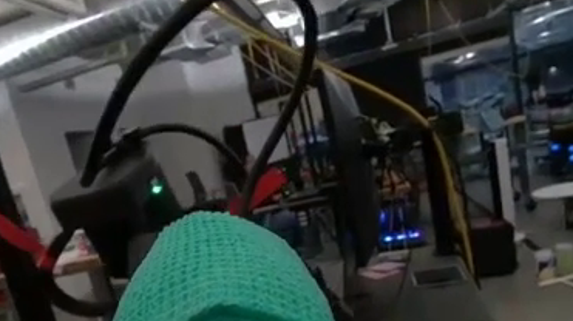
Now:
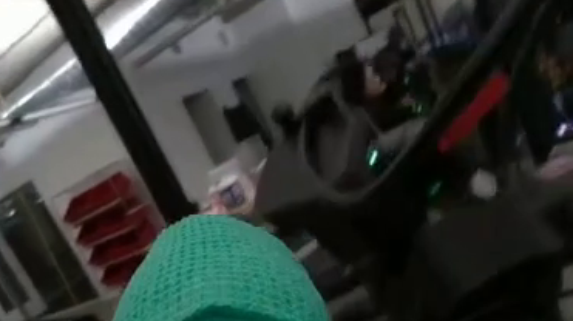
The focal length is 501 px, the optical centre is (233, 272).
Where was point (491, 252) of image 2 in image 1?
moved
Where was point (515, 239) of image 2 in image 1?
moved
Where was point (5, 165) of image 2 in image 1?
out of view
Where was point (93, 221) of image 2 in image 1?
out of view
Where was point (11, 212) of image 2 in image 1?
out of view
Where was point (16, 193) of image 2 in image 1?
out of view
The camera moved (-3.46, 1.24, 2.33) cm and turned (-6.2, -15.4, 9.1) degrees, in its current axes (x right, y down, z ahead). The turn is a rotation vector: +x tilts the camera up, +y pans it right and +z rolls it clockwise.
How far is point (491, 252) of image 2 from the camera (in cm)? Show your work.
Match in image 1: it moved, so can't triangulate
Depth: about 21.0 cm
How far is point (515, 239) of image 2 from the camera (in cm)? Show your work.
Match in image 1: it moved, so can't triangulate
Depth: about 20.6 cm
